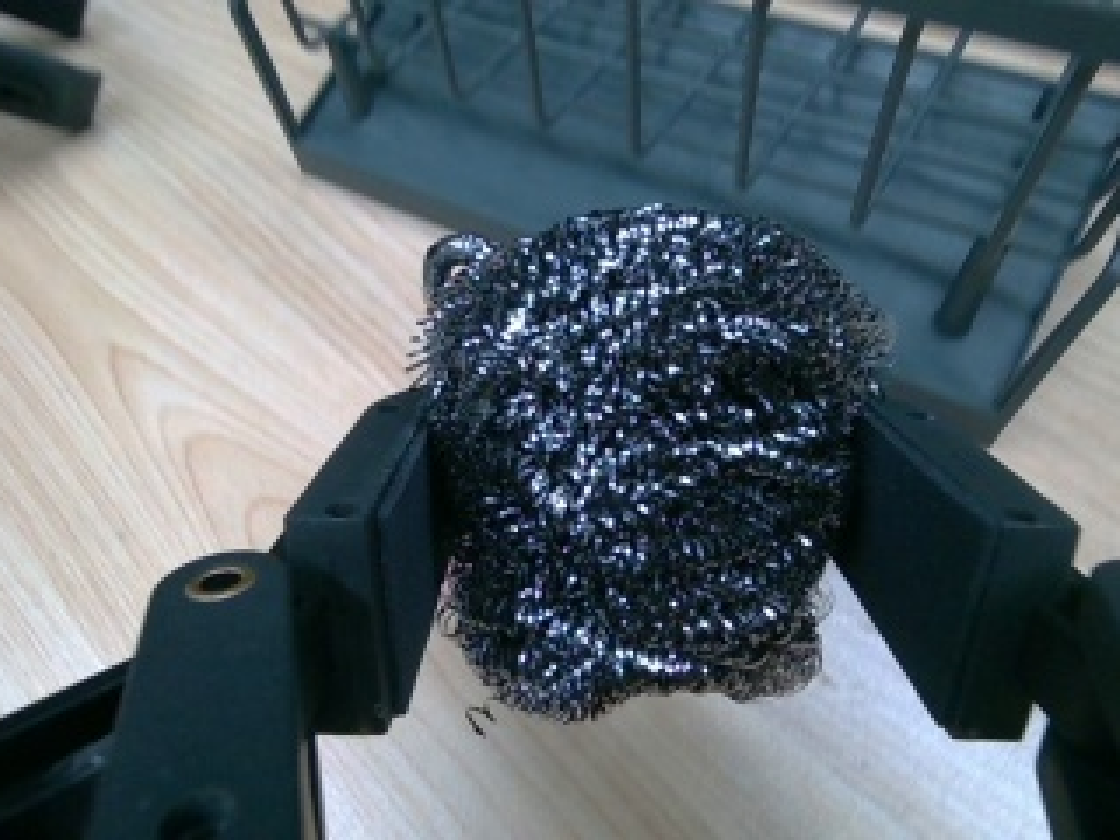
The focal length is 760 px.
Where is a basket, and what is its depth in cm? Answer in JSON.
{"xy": [943, 131], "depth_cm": 20.3}
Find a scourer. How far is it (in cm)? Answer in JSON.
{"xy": [659, 344], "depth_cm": 8.1}
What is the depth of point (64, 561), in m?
0.186
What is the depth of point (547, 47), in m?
0.239
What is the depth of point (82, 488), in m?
0.197
